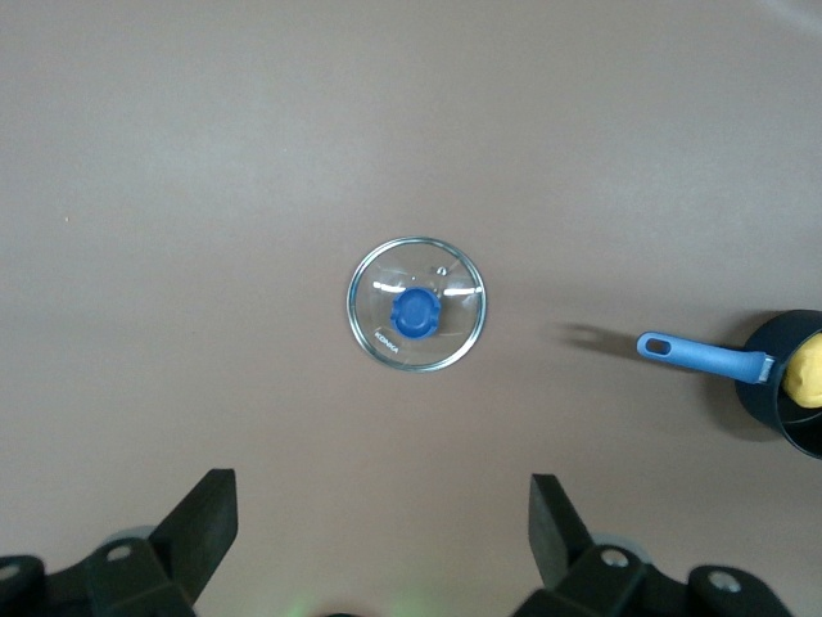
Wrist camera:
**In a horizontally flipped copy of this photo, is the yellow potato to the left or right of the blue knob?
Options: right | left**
left

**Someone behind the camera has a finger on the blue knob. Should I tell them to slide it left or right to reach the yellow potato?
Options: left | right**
right

